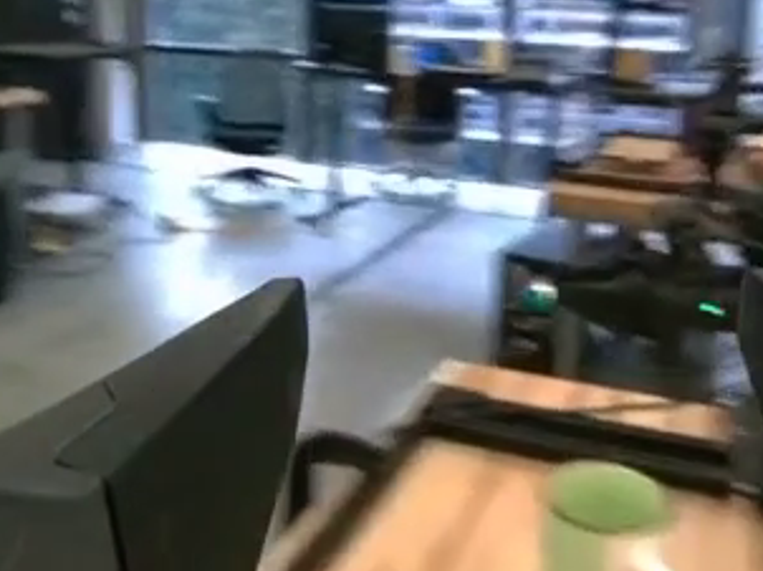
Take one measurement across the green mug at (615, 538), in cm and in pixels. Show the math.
True size ≈ 7.8 cm
Endpoints: (544, 538), (660, 538)
Apparent size = 660 − 544 = 116 px
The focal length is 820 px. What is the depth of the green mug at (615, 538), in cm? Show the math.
Distance = focal length × true size / apparent size = 820 × 7.8 / 116 = 55.1 cm
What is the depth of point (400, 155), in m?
4.40
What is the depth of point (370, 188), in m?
4.59
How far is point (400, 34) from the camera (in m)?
4.06
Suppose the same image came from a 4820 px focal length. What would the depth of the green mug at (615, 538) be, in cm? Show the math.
Distance = focal length × true size / apparent size = 4820 × 7.8 / 116 = 324.1 cm
